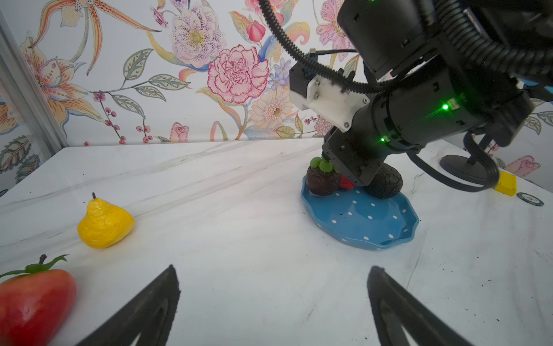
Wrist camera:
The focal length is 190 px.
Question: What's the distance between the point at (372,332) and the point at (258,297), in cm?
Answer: Straight line: 12.6 centimetres.

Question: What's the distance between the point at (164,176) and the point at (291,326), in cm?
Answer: Straight line: 32.7 centimetres.

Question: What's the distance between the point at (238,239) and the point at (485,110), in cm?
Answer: Straight line: 27.6 centimetres.

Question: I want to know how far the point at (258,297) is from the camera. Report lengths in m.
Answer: Around 0.223 metres.

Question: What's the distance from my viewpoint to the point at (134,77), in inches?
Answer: The depth is 17.5 inches.

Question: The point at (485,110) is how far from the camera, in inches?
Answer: The point at (485,110) sits about 4.6 inches away.

